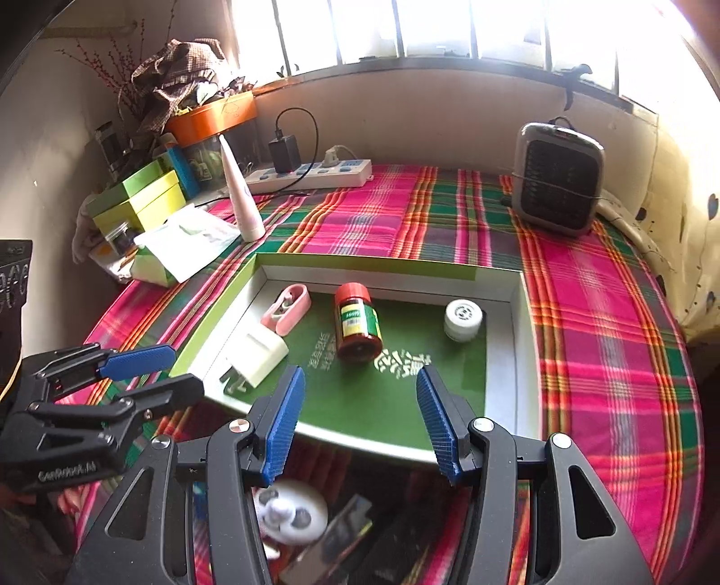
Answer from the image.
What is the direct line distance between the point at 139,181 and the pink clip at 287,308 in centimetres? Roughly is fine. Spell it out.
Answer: Fifty-five centimetres
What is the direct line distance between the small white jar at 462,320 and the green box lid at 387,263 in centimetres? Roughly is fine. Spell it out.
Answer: Eight centimetres
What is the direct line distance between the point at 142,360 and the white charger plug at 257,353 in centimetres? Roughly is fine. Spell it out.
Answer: Nine centimetres
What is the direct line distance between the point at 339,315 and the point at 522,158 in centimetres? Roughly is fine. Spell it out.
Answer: Twenty-eight centimetres
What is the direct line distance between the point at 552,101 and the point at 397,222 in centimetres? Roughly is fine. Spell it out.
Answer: Thirty-eight centimetres
